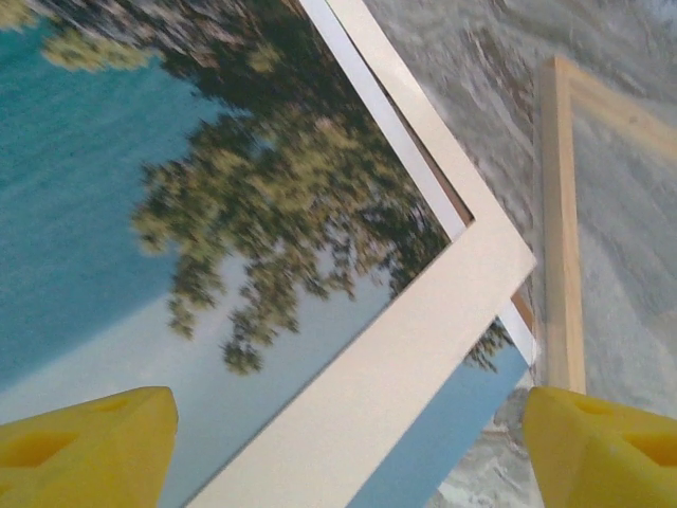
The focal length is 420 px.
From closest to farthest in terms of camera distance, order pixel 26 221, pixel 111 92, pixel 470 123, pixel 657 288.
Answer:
pixel 26 221, pixel 111 92, pixel 470 123, pixel 657 288

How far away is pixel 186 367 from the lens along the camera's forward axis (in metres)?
0.163

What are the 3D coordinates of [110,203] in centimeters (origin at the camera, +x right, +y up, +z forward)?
(-9.3, 2.0, 16.4)

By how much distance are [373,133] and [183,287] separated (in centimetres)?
13.2

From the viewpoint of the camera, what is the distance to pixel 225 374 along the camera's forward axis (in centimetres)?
16.9

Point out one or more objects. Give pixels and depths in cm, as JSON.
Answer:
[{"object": "blue sheet", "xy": [455, 434], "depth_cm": 21.2}]

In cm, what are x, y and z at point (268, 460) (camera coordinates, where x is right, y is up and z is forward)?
(-3.1, -8.5, 16.9)

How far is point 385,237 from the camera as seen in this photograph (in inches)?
8.67

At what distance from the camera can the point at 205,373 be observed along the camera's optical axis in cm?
16.6

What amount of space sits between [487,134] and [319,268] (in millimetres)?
161

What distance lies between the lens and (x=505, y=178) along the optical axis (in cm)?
27.9

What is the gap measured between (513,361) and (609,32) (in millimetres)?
355

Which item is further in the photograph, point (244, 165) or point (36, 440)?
point (244, 165)

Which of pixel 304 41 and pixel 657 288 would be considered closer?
pixel 304 41

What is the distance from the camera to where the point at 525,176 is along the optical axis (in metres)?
0.288

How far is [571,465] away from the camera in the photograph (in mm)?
75

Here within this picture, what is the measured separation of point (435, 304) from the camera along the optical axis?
0.225m

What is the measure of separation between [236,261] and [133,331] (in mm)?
49
